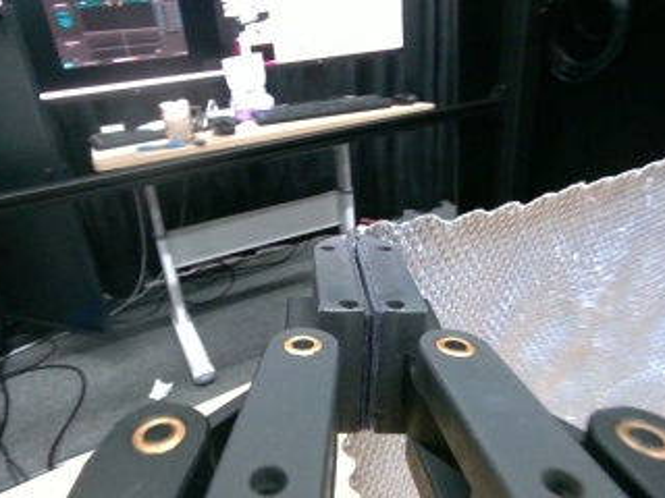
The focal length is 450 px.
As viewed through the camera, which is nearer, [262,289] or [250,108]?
[250,108]

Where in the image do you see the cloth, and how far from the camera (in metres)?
(584,312), 0.174 metres

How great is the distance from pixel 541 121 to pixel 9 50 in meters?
1.527

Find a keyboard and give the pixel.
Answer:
[325, 102]

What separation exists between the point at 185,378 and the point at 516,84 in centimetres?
134.2

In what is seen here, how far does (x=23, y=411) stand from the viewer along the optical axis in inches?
52.18

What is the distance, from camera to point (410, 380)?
0.080 m

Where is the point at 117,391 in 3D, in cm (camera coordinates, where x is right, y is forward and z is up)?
(-68.2, 138.7, -45.1)

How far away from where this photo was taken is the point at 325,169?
2.160 meters

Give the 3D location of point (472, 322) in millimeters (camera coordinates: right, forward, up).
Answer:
(49, 160, -26)

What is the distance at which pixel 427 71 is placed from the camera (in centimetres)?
237.1

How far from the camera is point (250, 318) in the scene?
67.43 inches

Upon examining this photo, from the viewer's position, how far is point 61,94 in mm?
1215

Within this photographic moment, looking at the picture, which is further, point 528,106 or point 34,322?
point 34,322

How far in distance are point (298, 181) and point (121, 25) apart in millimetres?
1002

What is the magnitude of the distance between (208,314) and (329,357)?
5.792ft

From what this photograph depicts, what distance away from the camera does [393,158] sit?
7.600 feet

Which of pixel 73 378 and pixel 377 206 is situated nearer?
pixel 73 378

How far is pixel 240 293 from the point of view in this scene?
1.884 metres
